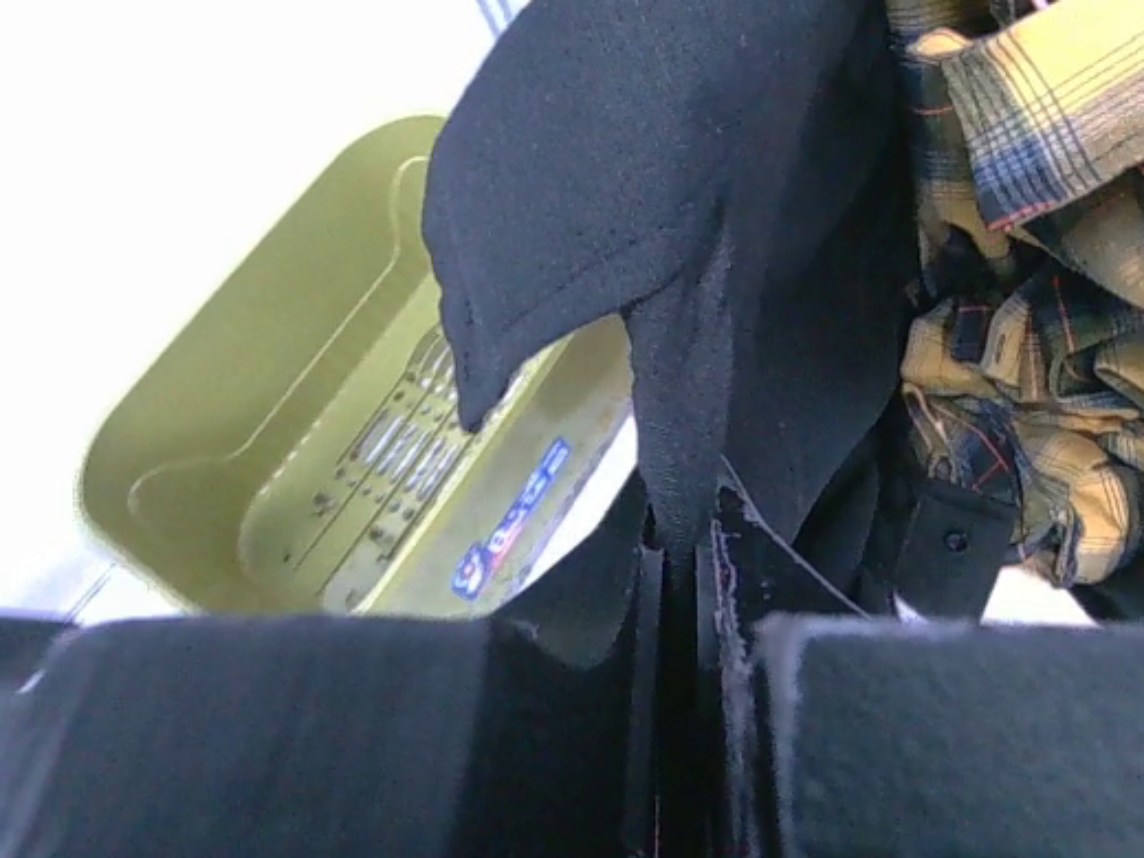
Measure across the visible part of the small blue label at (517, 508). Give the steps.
Actual size ~ 11.9 cm
Opposite edges: (457, 595), (564, 441)
Size in the image = sqrt((564 - 457)**2 + (595 - 441)**2) = 188 px
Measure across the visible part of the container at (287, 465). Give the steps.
Actual size ~ 30.1 cm
Opposite edges: (222, 287), (530, 564)
Size in the image = sqrt((530 - 222)**2 + (564 - 287)**2) = 414 px
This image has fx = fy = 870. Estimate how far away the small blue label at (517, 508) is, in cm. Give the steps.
Distance from the camera = focal length * actual size / size in the image = 870 * 11.9 / 188 = 55.1 cm
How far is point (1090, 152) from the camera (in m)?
0.236
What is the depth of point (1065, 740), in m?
0.031
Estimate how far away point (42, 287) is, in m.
0.637
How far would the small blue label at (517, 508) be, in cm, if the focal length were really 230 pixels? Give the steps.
Distance from the camera = focal length * actual size / size in the image = 230 * 11.9 / 188 = 14.6 cm
